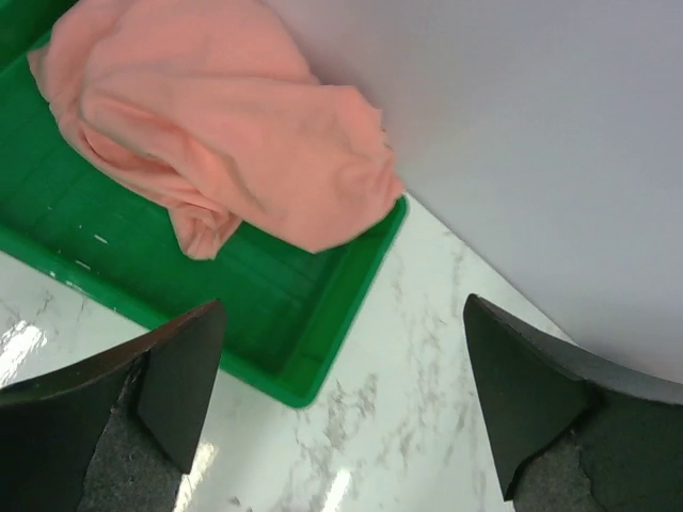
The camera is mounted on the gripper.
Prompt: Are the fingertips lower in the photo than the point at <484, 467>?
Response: no

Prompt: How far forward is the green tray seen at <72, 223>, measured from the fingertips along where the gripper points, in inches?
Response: 6.4 inches

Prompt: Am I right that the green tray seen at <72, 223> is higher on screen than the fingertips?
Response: yes

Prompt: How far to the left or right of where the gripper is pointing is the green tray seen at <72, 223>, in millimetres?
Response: 230 millimetres left

